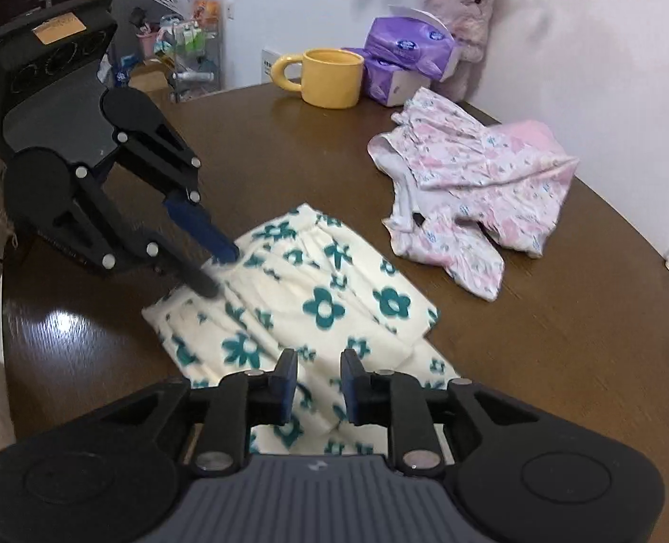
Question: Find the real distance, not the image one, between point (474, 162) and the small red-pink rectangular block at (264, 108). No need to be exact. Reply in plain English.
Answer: I can't find the small red-pink rectangular block in this picture.

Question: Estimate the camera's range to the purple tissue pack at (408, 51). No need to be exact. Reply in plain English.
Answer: The depth is 461 mm.

